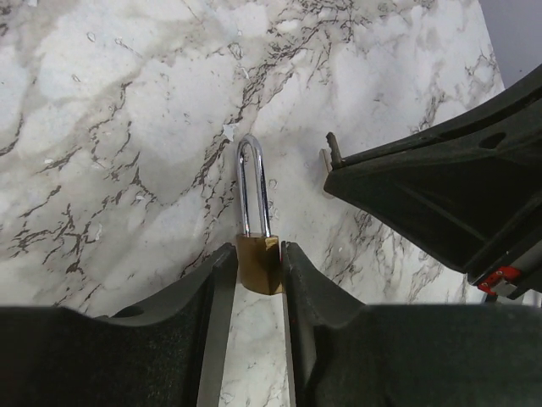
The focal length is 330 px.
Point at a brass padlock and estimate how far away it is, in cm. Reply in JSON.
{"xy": [258, 253], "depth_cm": 15.0}
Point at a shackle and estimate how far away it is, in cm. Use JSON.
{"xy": [249, 140], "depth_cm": 17.6}
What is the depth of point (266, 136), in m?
0.184
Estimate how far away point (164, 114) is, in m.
0.149
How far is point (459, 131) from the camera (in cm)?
14.5
